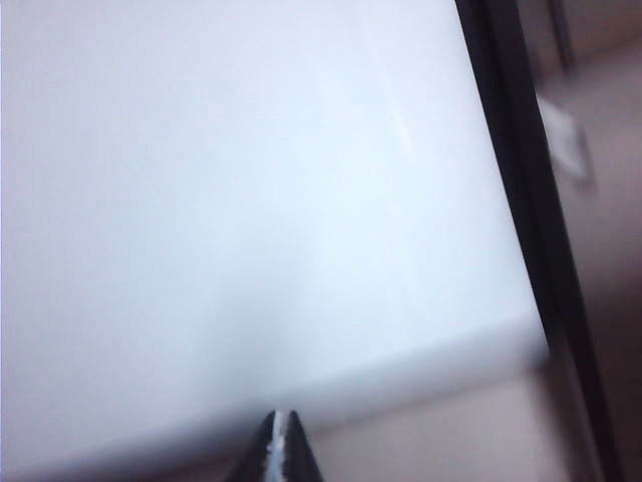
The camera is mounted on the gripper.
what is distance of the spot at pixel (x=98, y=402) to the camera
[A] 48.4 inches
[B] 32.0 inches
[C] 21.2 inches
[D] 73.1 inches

C

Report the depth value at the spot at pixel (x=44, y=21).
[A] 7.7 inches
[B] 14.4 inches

B

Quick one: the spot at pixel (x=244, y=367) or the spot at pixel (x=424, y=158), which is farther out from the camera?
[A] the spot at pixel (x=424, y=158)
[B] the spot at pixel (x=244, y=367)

B

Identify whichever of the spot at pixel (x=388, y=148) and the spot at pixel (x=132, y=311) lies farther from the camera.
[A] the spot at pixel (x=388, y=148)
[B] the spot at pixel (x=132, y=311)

B

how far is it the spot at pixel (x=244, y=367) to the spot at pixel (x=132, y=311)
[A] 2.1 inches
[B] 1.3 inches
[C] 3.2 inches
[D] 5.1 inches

D

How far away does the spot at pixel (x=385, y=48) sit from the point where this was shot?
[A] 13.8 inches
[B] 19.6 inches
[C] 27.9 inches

A

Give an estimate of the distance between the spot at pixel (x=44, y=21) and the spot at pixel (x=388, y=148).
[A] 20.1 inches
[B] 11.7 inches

B

